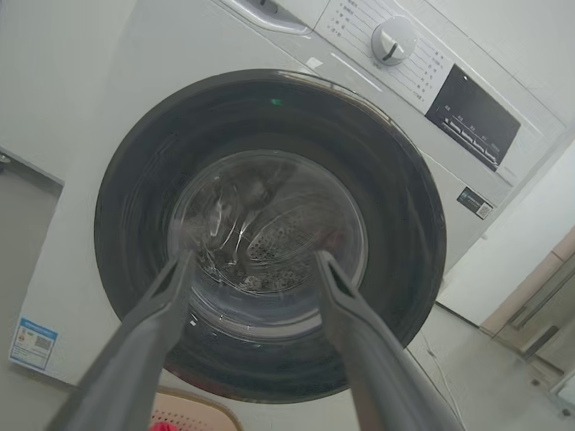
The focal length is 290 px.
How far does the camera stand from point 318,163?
0.412 meters

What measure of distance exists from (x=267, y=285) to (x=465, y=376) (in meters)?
2.017

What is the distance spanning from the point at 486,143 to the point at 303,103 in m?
0.278

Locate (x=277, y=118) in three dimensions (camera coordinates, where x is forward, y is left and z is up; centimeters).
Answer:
(37.2, 1.4, 12.0)

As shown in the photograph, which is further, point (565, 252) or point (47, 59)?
point (565, 252)

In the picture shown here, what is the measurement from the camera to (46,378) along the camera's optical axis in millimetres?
482

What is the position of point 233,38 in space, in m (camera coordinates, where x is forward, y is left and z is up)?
(0.355, 0.065, 0.212)

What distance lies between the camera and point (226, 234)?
1.494ft

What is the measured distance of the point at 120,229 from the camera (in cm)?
37.2

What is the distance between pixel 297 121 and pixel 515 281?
402.8cm

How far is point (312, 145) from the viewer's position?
0.394 m

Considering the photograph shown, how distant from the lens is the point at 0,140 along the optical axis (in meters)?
0.839

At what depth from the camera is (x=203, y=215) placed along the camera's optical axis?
0.436 meters

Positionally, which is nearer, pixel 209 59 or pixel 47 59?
pixel 209 59

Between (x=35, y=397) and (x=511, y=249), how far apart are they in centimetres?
399.0

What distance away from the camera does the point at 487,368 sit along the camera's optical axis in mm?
2324

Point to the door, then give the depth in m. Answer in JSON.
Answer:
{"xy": [401, 209], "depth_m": 0.400}

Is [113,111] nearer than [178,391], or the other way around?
[113,111]
